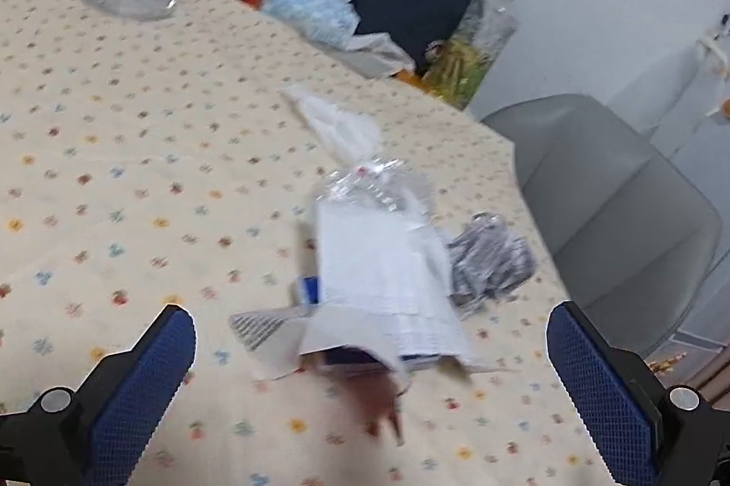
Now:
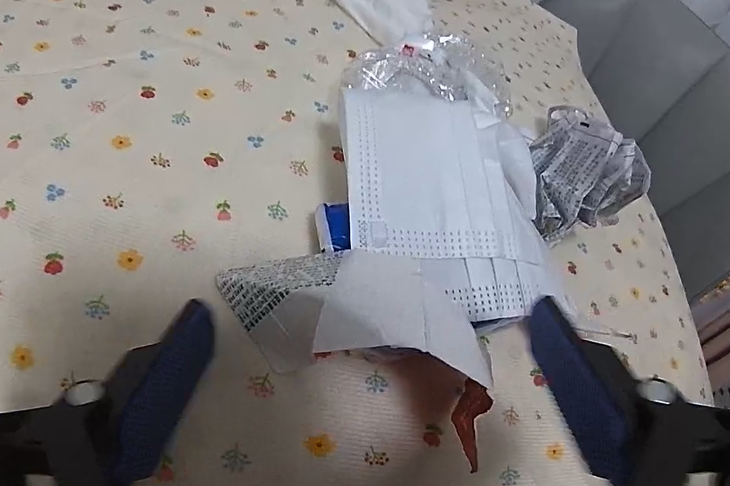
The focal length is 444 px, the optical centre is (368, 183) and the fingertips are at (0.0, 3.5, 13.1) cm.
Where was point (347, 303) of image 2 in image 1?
[321, 333]
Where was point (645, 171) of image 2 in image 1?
[535, 260]
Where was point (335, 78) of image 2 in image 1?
[308, 189]
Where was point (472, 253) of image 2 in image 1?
[400, 311]
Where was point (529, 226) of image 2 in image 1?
[444, 298]
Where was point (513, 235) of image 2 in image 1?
[429, 301]
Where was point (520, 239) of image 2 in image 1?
[435, 305]
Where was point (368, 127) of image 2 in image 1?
[333, 227]
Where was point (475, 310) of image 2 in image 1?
[402, 348]
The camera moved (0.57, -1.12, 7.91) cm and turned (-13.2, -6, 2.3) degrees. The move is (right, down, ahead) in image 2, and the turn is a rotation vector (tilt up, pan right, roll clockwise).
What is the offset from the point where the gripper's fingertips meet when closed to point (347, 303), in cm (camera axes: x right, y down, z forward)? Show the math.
Same point in image 1: (321, 333)
Lens distortion: small
Without the rotation = (321, 333) rotated by (13.2, 6, -2.3) degrees = (373, 226)
Shift in y = 226 − 303 = -77 px
Pixels from centre = 226 − 183 = 43 px
Depth = (focal length × move down − pixels from centre × move ahead) / shift = (444 × (-1.12) − 43 × 7.91) / (-77) = (-497.28 − 340.13) / (-77) = -837.41 / (-77) = 10.9 cm
Right of the camera = (x − centre x) × depth / focal length = (347 − 368) × 10.9 / 444 = -0.5 cm
Down from the camera = (y − centre y) × depth / focal length = (303 − 183) × 10.9 / 444 = 2.9 cm
From the fingertips = (right, down, depth) − fingertips = (-0.5, 2.9, 10.9) − (0.0, 3.5, 13.1) = (-0.5, -0.6, -2.2) cm
Between the fingers? yes
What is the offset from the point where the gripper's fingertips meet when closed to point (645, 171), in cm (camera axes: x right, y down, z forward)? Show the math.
Same point in image 1: (535, 260)
Lens distortion: too large to triangulate
Depth by eye ≈ 17.3 cm
Right of the camera ≈ 12.5 cm
Down from the camera ≈ -0.5 cm
From the fingertips = (right, down, depth) − fingertips = (12.5, -0.5, 17.3) − (0.0, 3.5, 13.1) = (12.5, -4.0, 4.2) cm
Between the fingers? no
